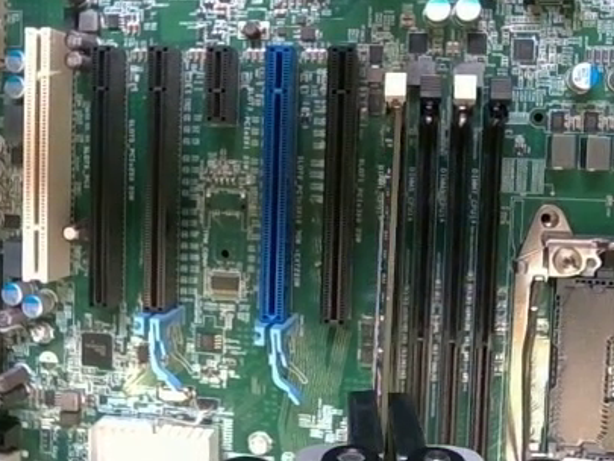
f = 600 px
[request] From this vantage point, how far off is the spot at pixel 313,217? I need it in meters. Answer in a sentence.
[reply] Measured from the camera, the spot at pixel 313,217 is 0.204 meters away.
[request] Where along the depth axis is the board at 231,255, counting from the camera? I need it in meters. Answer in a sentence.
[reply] Along the camera's viewing axis, the board at 231,255 is 0.211 meters out.
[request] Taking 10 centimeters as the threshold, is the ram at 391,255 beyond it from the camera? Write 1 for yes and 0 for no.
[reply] 1
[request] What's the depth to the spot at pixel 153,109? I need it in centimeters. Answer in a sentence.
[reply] In camera coordinates, the spot at pixel 153,109 has a depth of 20.0 centimeters.
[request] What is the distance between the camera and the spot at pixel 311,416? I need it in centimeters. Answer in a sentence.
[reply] The spot at pixel 311,416 is at a depth of 21.1 centimeters.
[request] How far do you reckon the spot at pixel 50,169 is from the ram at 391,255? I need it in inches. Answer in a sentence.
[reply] The real-world distance between the spot at pixel 50,169 and the ram at 391,255 is approximately 4.7 inches.
